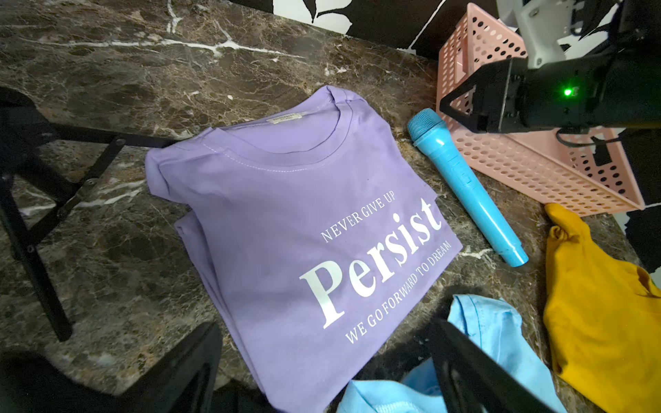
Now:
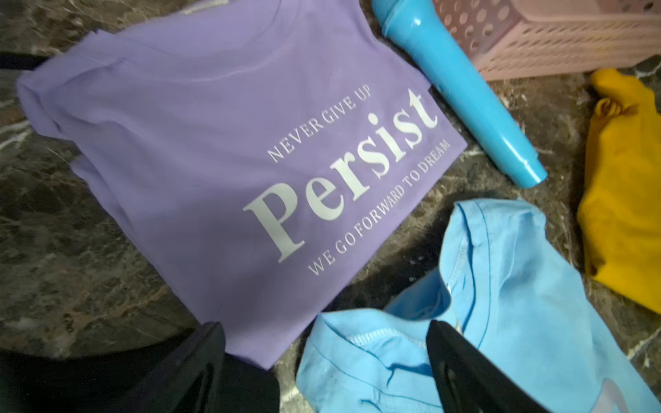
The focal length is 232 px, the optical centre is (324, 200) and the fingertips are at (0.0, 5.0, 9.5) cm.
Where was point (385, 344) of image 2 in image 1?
out of view
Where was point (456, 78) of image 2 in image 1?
[465, 185]
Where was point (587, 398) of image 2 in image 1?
out of view
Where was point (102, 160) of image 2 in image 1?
[206, 223]
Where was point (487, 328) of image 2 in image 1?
out of view
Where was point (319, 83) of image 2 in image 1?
[359, 185]
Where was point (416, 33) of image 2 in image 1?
[439, 150]
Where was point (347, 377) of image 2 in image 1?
out of view
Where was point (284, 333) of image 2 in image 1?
[322, 394]
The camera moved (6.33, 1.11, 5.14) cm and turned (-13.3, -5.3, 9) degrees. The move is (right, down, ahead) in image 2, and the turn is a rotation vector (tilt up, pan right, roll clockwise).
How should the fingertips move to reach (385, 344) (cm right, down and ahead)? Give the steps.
Match in image 1: out of view, so can't triangulate
Estimated depth: about 16.5 cm
Right of the camera: about 4.3 cm
Down from the camera: about 9.6 cm
From the fingertips = (right, down, depth) - fingertips = (4.3, 9.6, 16.5) - (0.0, 5.0, 9.5) = (4.3, 4.6, 7.0) cm
If I closed now, would that point be between the fingertips? no
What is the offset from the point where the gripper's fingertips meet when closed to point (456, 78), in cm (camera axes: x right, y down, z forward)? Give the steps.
Match in image 1: (465, 185)
Lens distortion: small, but non-square pixels can throw off triangulation
Estimated depth: about 22.1 cm
Right of the camera: about 12.6 cm
Down from the camera: about -10.9 cm
From the fingertips = (right, down, depth) - fingertips = (12.6, -10.9, 22.1) - (0.0, 5.0, 9.5) = (12.6, -15.9, 12.6) cm
If I closed now, would that point be between the fingertips? no
